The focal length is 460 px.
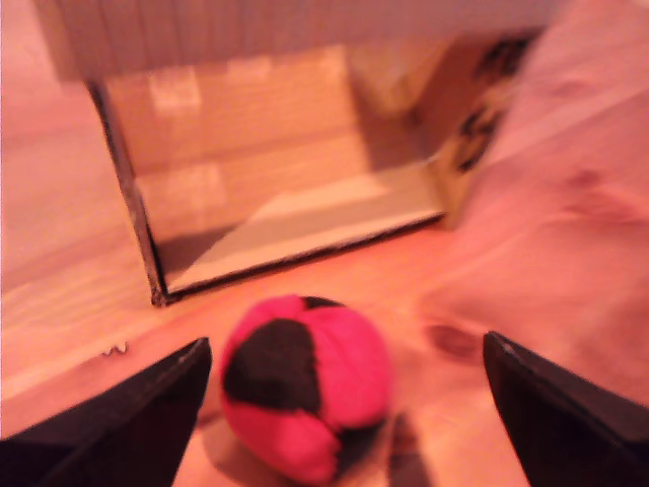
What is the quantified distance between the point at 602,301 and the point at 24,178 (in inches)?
11.08

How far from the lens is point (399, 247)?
0.218 meters

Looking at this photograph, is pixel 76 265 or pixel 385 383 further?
pixel 76 265

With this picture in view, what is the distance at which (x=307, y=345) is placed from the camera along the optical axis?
0.137 m

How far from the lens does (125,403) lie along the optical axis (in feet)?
0.297

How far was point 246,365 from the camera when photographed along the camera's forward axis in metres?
0.135

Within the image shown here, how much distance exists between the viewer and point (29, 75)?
0.290m

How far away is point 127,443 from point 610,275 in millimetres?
215

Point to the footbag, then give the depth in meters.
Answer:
[302, 384], 0.131 meters

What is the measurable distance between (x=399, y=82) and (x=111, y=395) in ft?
0.634

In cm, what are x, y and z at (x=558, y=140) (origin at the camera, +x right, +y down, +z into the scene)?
(14.3, -6.6, 28.5)

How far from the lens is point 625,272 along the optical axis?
217mm

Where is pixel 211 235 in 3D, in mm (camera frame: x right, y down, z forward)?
(-49, -5, 195)

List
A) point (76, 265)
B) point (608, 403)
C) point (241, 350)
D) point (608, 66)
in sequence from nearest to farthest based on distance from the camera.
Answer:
point (608, 403), point (241, 350), point (76, 265), point (608, 66)

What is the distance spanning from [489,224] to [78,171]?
0.211 metres

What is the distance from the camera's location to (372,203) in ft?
0.708

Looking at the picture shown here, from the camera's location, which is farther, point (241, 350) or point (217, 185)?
point (217, 185)

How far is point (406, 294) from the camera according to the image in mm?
200
